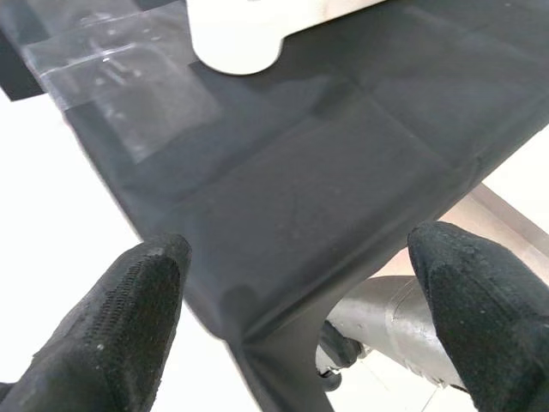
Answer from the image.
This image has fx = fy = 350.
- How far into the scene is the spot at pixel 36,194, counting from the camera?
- around 0.864 m
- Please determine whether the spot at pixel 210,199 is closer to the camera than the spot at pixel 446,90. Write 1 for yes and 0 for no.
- 1
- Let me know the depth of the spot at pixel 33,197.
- around 0.859 m
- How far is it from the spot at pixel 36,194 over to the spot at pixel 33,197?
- around 0.011 m
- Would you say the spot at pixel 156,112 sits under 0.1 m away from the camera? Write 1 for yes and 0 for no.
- 0
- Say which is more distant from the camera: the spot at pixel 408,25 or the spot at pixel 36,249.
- the spot at pixel 36,249
